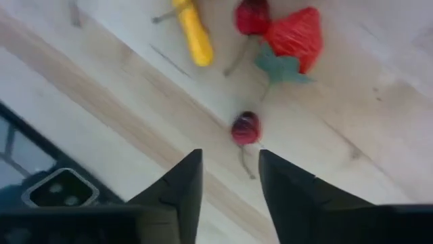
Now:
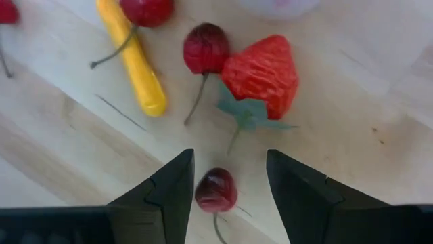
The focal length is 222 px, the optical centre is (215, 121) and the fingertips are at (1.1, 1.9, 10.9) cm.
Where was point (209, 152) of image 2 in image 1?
[243, 98]
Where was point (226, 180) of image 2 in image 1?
[256, 120]
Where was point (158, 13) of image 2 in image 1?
out of view
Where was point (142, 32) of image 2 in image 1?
out of view
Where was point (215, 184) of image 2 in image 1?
[247, 122]
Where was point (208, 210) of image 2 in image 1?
[239, 141]
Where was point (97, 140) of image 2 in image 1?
[148, 84]
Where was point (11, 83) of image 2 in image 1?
[77, 30]
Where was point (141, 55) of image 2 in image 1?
[197, 15]
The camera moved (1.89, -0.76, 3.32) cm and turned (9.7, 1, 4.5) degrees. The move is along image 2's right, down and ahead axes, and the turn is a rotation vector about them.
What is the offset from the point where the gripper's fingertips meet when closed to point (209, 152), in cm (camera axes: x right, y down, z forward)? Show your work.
Same point in image 1: (243, 98)
Lens distortion: small
With the camera's turn undone = (243, 98) rotated by (-9.7, -1, -4.5) degrees = (239, 134)
Shift in x = 239 - 209 = 30 px
Pixels from centre = 239 - 215 = 24 px
Depth = (focal length * move right - pixels from centre * move ahead) / shift = (222 * 1.89 - 24 * 3.32) / 30 = (419.58 - 79.68) / 30 = 339.9 / 30 = 11.3 cm
Right of the camera = (x - centre x) * depth / focal length = (209 - 215) * 11.3 / 222 = -0.3 cm
Down from the camera = (y - centre y) * depth / focal length = (152 - 121) * 11.3 / 222 = 1.6 cm
Offset = (right, down, depth) - fingertips = (-0.3, 1.6, 11.3) - (1.1, 1.9, 10.9) = (-1.4, -0.3, 0.4) cm
Between the fingers? yes
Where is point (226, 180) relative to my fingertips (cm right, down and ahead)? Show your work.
Same point in image 1: (256, 120)
Lens distortion: small
With the camera's turn undone = (256, 120) rotated by (-9.7, -1, -4.5) degrees = (254, 155)
Shift in x = 254 - 226 = 28 px
Pixels from centre = 254 - 215 = 39 px
Depth = (focal length * move right - pixels from centre * move ahead) / shift = (222 * 1.89 - 39 * 3.32) / 28 = (419.58 - 129.48) / 28 = 290.1 / 28 = 10.4 cm
Right of the camera = (x - centre x) * depth / focal length = (226 - 215) * 10.4 / 222 = 0.5 cm
Down from the camera = (y - centre y) * depth / focal length = (180 - 121) * 10.4 / 222 = 2.8 cm
Offset = (right, down, depth) - fingertips = (0.5, 2.8, 10.4) - (1.1, 1.9, 10.9) = (-0.6, 0.9, -0.5) cm
Between the fingers? yes
